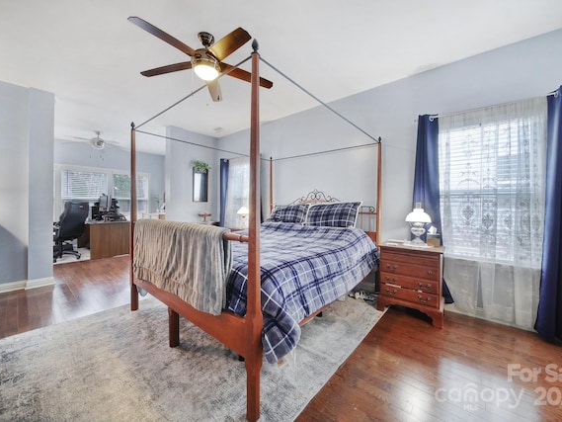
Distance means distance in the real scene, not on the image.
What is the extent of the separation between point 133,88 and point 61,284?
9.48ft

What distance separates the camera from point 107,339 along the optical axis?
2.09 meters

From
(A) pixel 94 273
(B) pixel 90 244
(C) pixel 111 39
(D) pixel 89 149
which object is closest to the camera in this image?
(C) pixel 111 39

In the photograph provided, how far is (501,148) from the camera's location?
7.08ft

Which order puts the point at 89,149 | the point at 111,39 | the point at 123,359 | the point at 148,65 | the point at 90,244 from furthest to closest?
the point at 89,149
the point at 90,244
the point at 148,65
the point at 111,39
the point at 123,359

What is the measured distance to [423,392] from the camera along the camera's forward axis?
1.42 meters

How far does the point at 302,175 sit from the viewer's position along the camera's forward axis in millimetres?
3889

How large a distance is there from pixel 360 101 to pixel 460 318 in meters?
2.87

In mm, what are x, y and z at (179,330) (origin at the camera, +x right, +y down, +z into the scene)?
(-876, 1043, 2109)

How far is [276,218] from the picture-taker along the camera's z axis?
3.59 m

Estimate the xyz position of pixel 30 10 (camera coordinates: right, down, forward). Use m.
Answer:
(-1.99, -1.60, 2.00)

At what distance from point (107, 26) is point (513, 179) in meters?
3.91

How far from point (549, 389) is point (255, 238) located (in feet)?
6.89

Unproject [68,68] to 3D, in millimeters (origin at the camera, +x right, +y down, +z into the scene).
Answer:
(-2402, -1618, 2828)

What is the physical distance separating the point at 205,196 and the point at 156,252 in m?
3.52

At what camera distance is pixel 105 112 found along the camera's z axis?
416cm

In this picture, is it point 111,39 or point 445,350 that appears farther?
point 111,39

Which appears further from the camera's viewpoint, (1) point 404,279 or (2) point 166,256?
(1) point 404,279

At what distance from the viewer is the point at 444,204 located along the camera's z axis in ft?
8.08

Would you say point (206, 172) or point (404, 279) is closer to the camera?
point (404, 279)

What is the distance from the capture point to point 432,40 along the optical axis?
214cm

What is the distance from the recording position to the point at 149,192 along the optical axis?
7.44 metres

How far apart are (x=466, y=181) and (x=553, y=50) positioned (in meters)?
1.28
